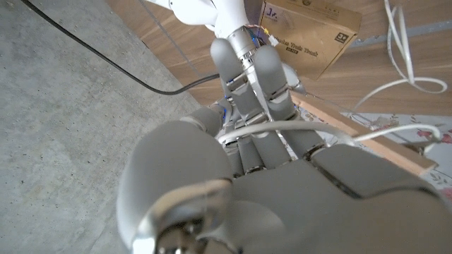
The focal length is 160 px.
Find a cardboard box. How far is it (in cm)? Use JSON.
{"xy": [313, 27], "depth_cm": 34.8}
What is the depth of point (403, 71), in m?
0.400
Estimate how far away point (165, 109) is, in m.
0.967
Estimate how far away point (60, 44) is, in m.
0.660
